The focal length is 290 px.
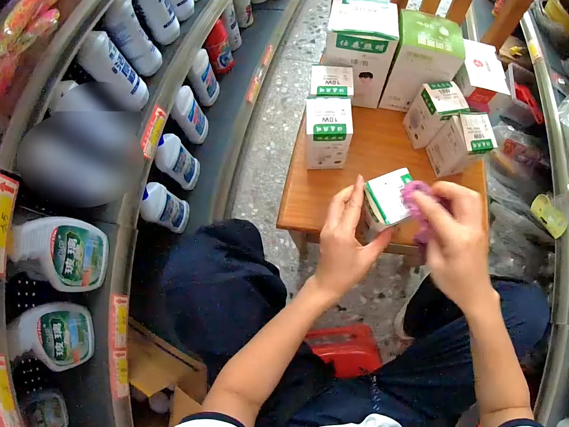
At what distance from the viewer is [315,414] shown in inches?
14.21

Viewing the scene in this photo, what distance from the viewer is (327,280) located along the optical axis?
0.356 m

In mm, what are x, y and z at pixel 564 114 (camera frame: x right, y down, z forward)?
(610, -251, 411)

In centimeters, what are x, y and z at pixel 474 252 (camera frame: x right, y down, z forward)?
(18.2, 3.8, 24.0)

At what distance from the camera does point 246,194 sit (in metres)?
0.934

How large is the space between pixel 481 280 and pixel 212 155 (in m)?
0.755

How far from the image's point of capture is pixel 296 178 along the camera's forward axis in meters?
0.484

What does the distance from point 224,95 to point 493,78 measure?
2.510 ft

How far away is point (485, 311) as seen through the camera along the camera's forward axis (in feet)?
0.813

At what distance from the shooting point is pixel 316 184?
0.494m

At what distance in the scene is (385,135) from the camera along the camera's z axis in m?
0.499

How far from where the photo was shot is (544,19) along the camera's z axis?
486 mm

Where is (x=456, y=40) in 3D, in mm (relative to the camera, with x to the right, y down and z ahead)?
(237, -272, 331)

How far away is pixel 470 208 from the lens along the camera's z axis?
0.833 ft
